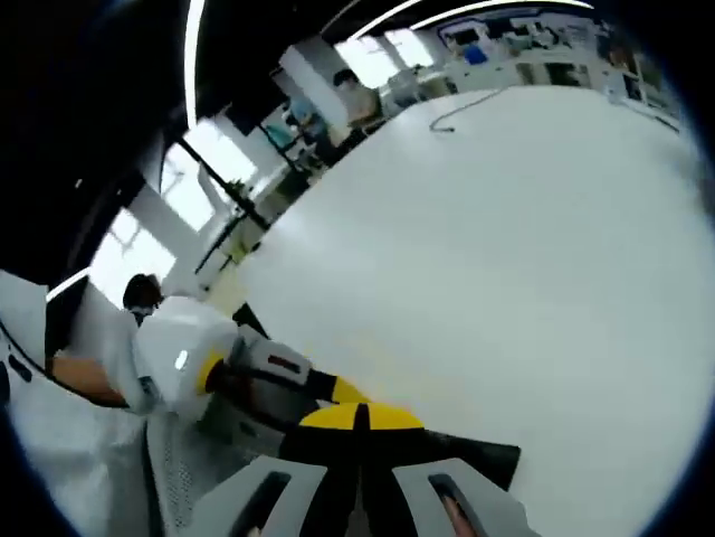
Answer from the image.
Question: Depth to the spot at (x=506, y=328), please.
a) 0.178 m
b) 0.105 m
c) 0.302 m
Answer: a

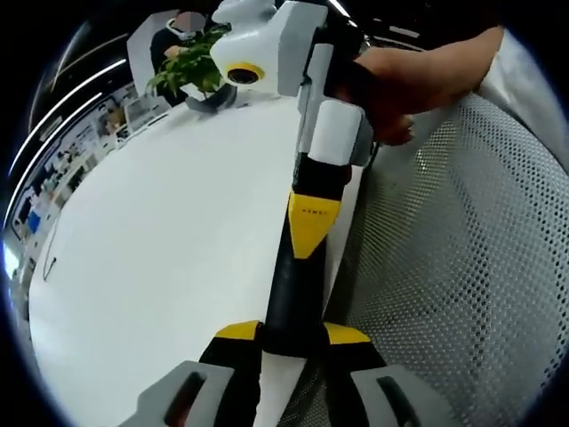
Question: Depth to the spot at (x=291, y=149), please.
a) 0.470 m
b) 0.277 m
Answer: b

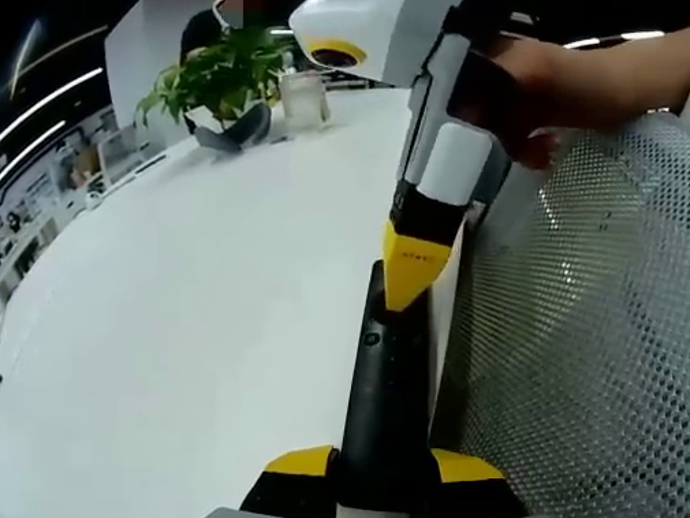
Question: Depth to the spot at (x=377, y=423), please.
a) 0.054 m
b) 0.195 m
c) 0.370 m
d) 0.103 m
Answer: d

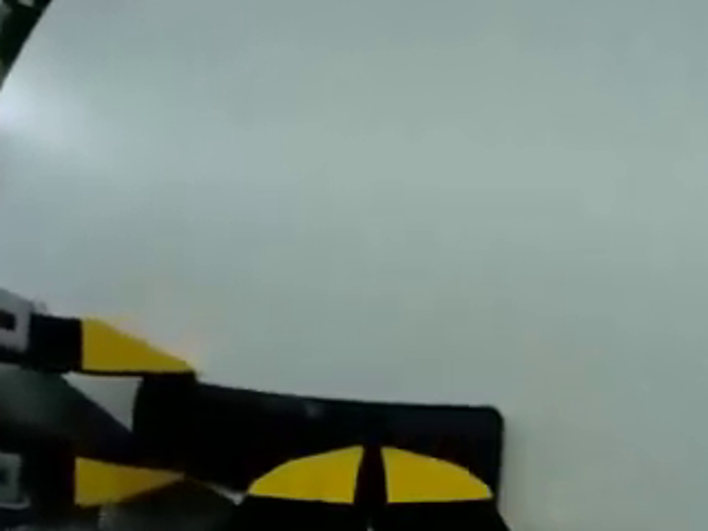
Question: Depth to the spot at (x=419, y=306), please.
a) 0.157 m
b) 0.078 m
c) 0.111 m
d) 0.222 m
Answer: a

